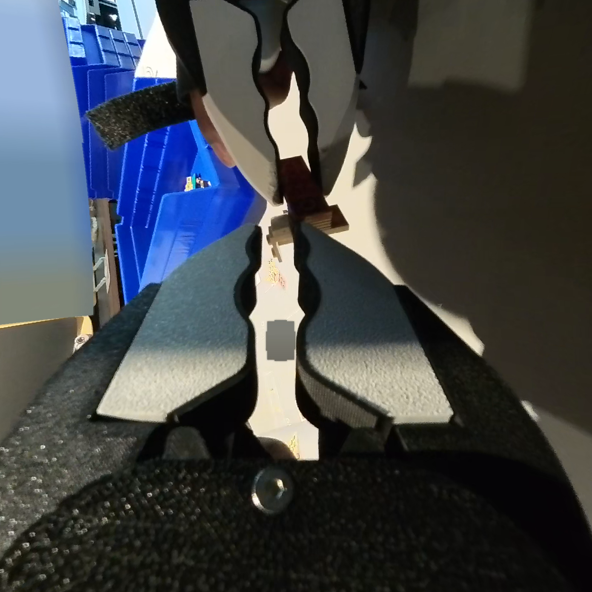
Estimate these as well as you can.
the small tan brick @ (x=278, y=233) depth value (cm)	14
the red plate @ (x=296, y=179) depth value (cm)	15
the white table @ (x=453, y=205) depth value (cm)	19
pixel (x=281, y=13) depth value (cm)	16
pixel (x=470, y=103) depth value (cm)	17
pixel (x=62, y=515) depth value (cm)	5
